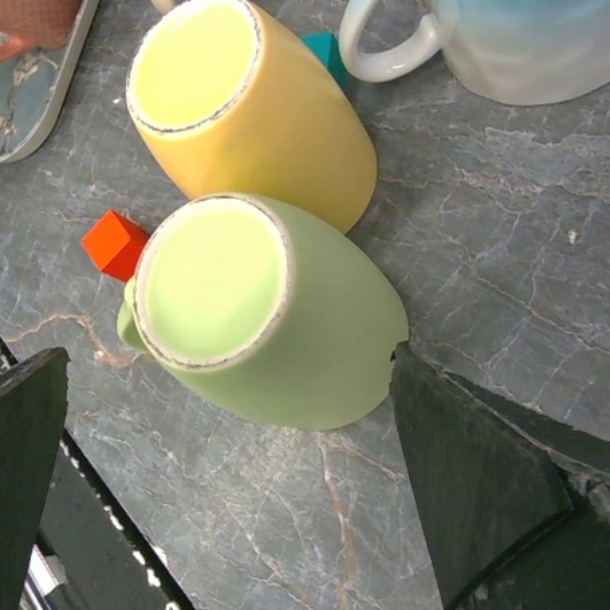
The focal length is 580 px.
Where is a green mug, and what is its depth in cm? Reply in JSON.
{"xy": [263, 311], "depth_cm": 16.5}
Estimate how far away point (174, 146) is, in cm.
20.1
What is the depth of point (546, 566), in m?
0.075
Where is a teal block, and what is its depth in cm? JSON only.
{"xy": [322, 38], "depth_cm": 27.4}
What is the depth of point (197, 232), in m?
0.183
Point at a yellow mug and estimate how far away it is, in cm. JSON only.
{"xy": [243, 114], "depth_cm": 19.3}
